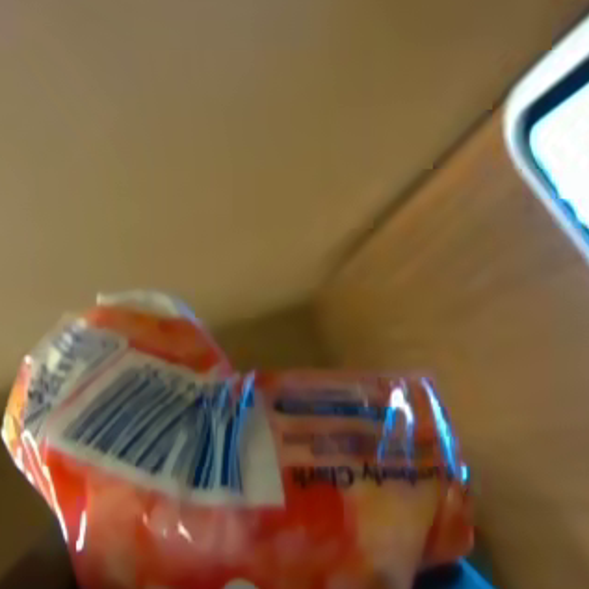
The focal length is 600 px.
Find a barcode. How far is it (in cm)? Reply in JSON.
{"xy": [162, 420], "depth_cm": 6.9}
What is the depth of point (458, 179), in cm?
39.4
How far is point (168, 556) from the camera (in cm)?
6.1
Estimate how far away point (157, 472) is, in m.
0.064
